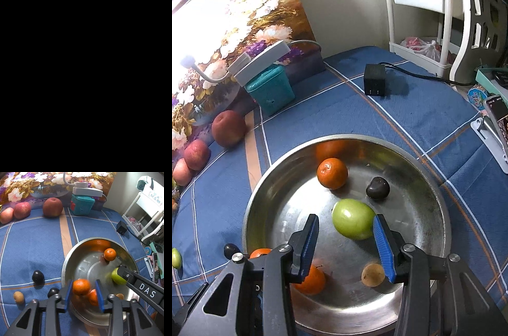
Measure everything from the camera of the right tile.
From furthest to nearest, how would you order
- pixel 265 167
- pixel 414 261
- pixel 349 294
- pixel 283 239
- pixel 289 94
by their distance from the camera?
pixel 289 94 > pixel 265 167 > pixel 283 239 > pixel 349 294 > pixel 414 261

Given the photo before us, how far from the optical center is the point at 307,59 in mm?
310

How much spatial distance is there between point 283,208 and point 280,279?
155mm

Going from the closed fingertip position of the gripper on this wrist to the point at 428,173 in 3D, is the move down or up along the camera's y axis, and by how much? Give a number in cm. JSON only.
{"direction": "up", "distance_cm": 4.0}

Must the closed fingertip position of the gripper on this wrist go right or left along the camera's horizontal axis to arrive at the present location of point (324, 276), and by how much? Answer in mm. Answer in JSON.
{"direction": "left", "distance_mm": 22}

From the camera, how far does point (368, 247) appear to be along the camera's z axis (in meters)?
0.159

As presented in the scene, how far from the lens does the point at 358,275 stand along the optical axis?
0.146 metres

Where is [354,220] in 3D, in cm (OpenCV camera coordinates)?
(1.2, 4.3, 12.5)

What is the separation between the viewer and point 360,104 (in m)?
0.261

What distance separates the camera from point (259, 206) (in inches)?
7.17

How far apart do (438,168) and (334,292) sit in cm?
20.3

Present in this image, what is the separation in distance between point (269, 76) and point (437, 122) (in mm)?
302

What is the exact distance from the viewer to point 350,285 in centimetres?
14.2

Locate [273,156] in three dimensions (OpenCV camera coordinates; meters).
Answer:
(-0.108, -0.020, 0.243)

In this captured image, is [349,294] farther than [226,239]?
No

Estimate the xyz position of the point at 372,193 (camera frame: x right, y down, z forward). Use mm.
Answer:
(36, 28, 171)

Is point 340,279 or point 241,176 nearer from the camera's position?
point 340,279

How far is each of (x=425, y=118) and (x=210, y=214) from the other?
1.395ft

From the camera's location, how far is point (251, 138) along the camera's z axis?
0.278m

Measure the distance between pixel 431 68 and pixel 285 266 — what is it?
0.501 meters

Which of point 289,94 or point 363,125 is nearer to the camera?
point 363,125

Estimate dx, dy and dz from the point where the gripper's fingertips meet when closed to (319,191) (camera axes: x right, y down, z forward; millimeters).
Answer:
(-31, -15, 75)

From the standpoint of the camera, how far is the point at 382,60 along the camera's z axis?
0.335 meters

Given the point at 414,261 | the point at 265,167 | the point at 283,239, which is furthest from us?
the point at 265,167

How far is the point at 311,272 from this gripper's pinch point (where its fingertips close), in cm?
6.5

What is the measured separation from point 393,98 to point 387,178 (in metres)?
0.161

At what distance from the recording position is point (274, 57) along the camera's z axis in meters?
0.225
